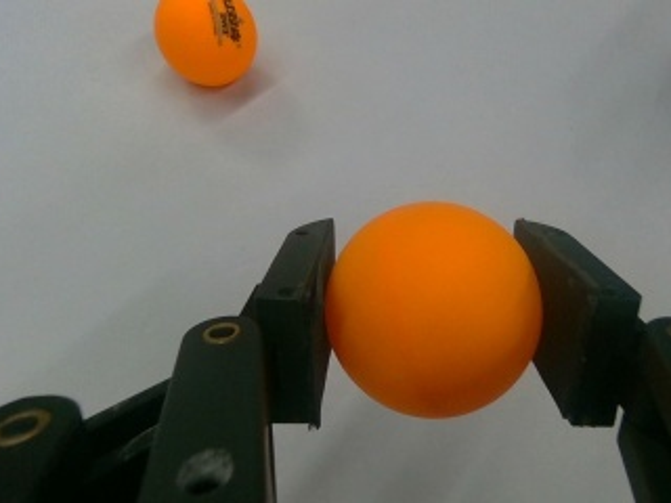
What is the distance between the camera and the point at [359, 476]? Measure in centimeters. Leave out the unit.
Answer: 14.4
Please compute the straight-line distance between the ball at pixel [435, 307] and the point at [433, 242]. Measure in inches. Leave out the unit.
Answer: 0.5
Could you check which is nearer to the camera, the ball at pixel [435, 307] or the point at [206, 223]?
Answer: ball at pixel [435, 307]
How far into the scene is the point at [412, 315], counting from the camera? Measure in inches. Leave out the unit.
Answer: 3.0
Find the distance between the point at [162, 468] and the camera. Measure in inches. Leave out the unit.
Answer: 2.0
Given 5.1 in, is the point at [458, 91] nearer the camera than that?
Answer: no
